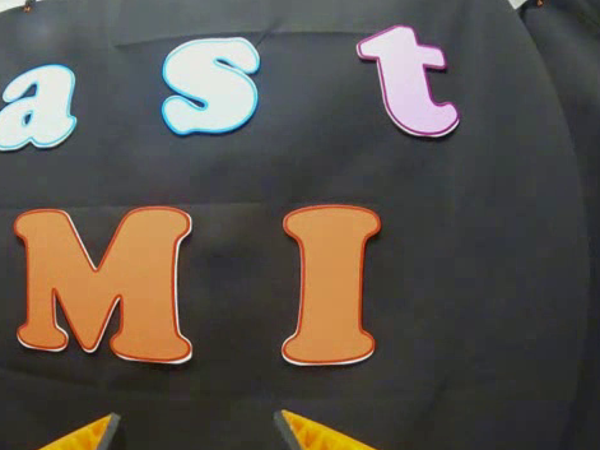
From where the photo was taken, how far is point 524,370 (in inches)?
28.41

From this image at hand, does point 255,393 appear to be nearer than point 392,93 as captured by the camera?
Yes

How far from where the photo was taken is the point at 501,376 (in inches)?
28.23

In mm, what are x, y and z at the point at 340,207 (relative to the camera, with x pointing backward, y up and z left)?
(-734, 36, -75)

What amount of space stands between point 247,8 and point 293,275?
2.102 feet

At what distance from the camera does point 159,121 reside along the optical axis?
0.71 m

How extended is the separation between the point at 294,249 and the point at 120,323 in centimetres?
34.6

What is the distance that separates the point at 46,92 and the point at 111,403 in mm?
736

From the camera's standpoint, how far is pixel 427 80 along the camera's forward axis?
0.80 m

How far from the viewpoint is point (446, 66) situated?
0.81m

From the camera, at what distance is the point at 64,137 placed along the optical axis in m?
0.69

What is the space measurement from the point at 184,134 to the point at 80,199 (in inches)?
9.43

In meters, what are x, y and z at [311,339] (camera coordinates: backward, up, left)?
(-0.696, -0.226, -0.027)

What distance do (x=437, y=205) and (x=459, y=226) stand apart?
6.3cm

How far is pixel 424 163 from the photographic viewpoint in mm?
770

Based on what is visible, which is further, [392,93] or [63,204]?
[392,93]

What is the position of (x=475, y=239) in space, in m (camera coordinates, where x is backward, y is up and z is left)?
(-0.758, -0.028, -0.352)

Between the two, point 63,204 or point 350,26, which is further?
point 350,26

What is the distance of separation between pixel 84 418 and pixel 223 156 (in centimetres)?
63.9

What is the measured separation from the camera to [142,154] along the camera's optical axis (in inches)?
27.67

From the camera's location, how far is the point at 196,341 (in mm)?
673
